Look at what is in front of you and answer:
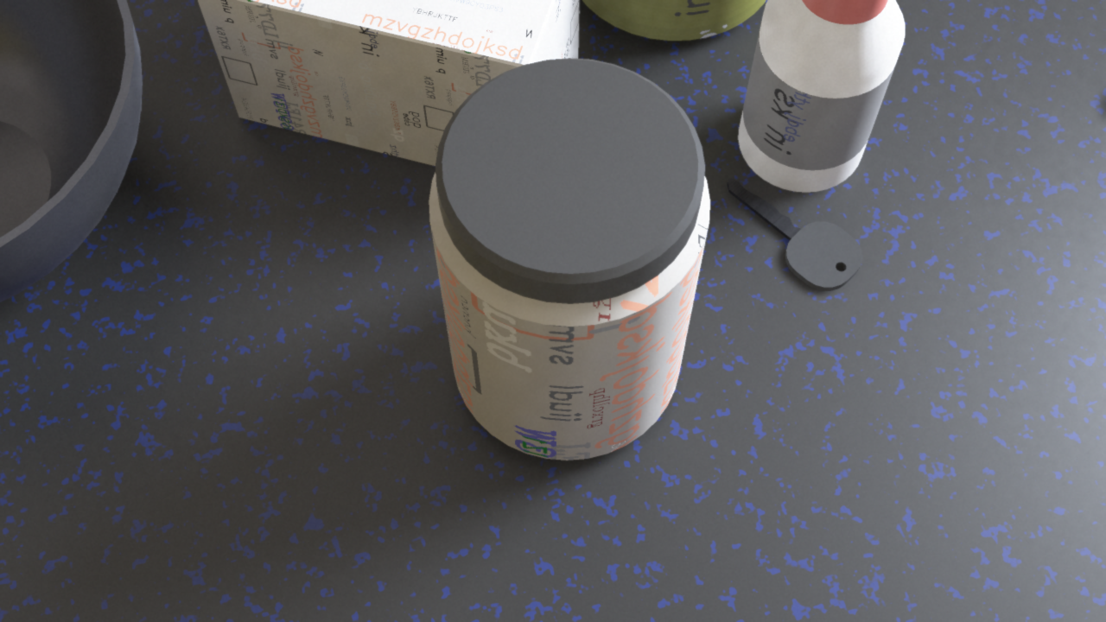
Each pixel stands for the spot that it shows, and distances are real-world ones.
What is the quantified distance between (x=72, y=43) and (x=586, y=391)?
25.1cm

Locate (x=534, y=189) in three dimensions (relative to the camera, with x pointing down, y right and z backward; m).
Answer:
(-0.032, -0.005, -0.357)

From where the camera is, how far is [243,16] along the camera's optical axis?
0.461 m

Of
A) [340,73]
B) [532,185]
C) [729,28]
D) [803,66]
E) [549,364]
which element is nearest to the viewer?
[532,185]

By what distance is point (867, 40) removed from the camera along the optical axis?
1.437 feet

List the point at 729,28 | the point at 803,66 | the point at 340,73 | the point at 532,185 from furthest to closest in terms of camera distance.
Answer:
the point at 729,28, the point at 340,73, the point at 803,66, the point at 532,185

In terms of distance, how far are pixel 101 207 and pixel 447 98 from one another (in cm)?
12.3

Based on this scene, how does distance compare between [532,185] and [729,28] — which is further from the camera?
[729,28]

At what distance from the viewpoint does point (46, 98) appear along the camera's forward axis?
515mm

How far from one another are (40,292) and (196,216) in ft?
0.204

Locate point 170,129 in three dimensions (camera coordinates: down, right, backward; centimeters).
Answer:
(-7.1, -14.9, -51.9)

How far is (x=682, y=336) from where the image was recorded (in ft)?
1.363

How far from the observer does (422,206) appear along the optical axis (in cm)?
50.3

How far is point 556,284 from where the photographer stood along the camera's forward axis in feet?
1.138

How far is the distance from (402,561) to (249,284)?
120mm

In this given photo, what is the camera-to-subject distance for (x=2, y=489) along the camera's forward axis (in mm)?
451

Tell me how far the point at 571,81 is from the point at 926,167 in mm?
195

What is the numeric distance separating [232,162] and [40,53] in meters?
0.085

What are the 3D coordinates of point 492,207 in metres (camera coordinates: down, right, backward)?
(-0.027, -0.016, -0.354)

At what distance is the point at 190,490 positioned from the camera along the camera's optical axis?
451 mm

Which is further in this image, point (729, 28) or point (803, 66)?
point (729, 28)

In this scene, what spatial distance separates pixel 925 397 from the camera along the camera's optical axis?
18.35 inches
